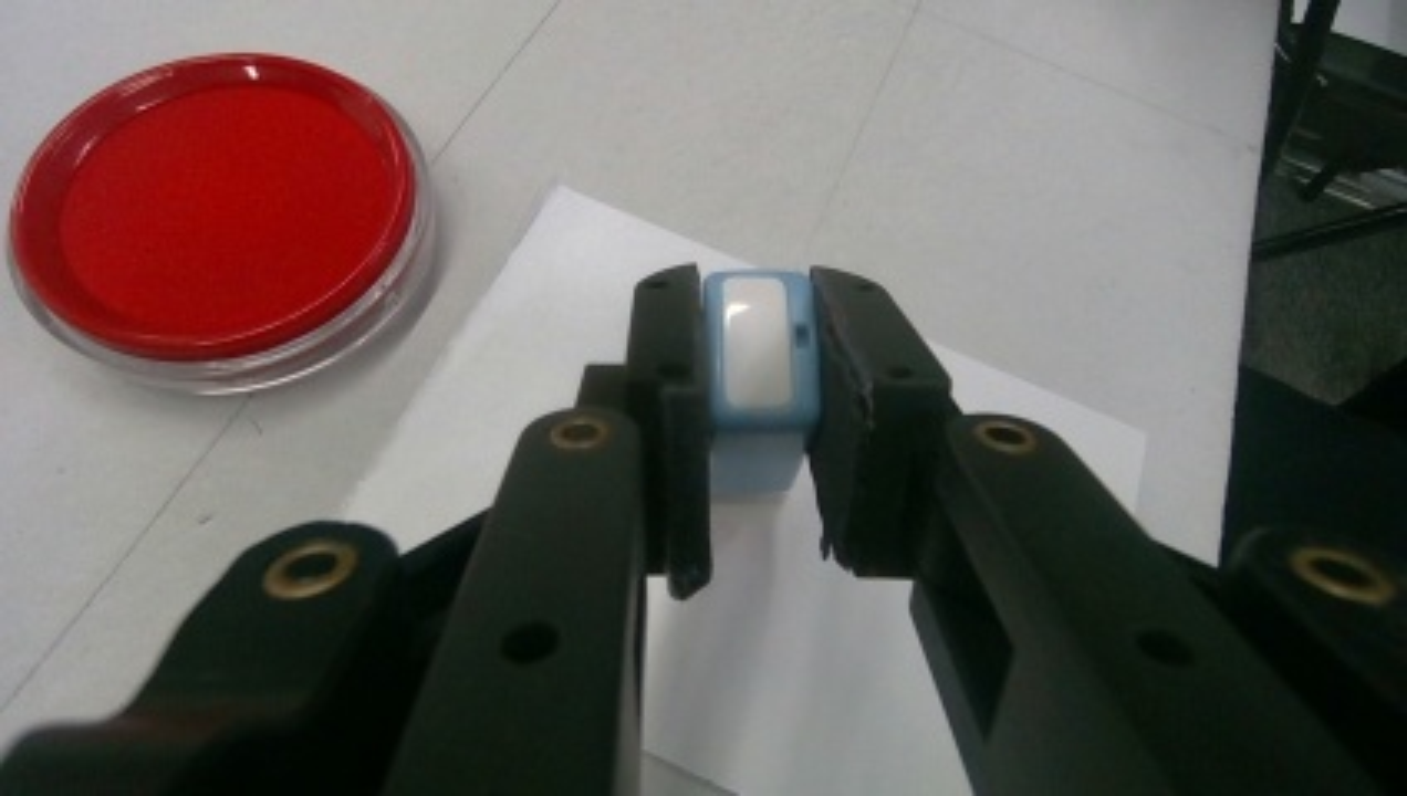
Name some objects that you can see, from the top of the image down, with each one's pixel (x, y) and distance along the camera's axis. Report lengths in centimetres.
- red ink pad: [250, 220]; 14.8 cm
- white paper sheet: [784, 674]; 13.7 cm

